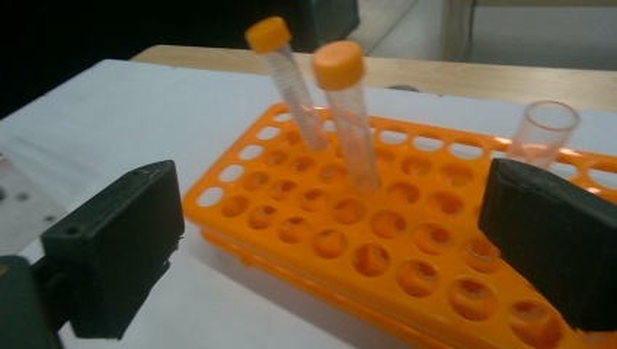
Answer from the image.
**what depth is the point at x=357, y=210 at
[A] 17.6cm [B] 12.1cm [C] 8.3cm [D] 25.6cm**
A

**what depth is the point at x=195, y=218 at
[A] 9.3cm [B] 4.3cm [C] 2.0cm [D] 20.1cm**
D

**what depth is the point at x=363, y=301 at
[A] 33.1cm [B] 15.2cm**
B

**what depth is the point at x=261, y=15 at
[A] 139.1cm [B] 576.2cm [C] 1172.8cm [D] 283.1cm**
A

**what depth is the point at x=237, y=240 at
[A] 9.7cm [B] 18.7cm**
B

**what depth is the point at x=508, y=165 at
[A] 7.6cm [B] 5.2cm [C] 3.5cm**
A

